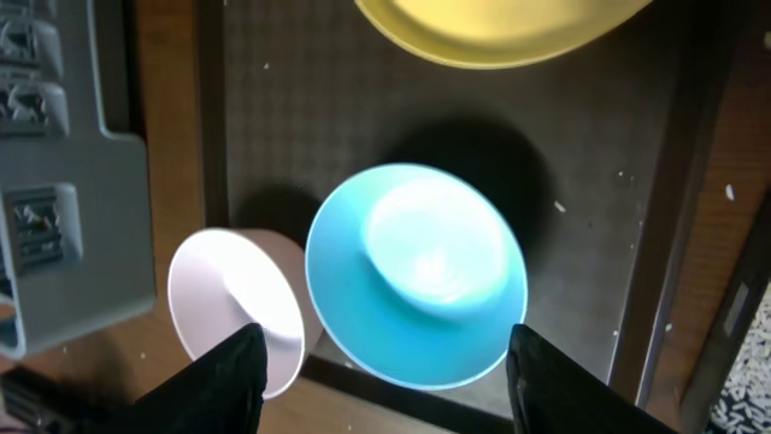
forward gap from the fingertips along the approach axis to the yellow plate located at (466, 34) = 15.8 cm
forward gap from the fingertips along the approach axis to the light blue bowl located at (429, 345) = 10.7 cm
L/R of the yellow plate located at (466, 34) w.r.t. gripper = Right
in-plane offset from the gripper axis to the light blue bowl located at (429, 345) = Right 2.7 cm / down 9.5 cm
